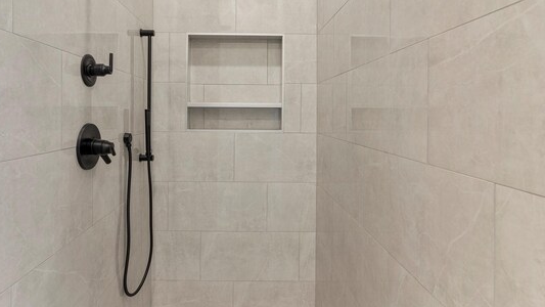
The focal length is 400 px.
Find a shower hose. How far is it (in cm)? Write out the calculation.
Position in the image: (128, 221)
Edges: (128, 133), (136, 293)
Apparent size = √((136 - 128)² + (293 - 133)²) = 160 px
True size ≈ 85.0 cm
Depth = focal length × true size / apparent size = 400 × 85.0 / 160 = 212.5 cm
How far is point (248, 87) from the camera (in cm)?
274.8
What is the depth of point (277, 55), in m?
2.76
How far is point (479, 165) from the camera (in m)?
1.07
